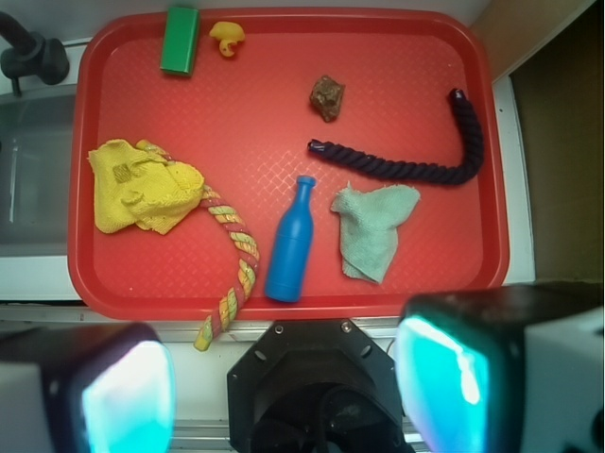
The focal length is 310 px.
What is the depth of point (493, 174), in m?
0.294
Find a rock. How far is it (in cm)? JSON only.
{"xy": [328, 97], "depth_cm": 30.0}
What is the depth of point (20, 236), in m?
0.306
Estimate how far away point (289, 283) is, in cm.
27.4
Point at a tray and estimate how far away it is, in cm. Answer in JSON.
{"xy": [256, 105], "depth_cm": 31.4}
